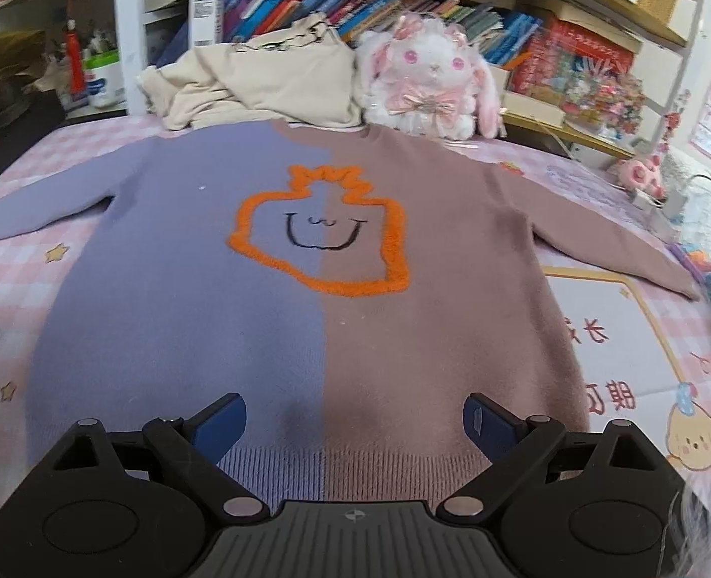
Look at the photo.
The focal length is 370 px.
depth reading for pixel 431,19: 39.6 cm
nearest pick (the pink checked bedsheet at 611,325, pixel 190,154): the pink checked bedsheet at 611,325
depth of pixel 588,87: 51.1 cm
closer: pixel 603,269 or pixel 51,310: pixel 51,310
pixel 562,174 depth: 49.8 cm
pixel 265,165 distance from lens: 36.7 cm
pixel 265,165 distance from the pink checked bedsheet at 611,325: 37.1 cm
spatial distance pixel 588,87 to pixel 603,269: 41.6 cm
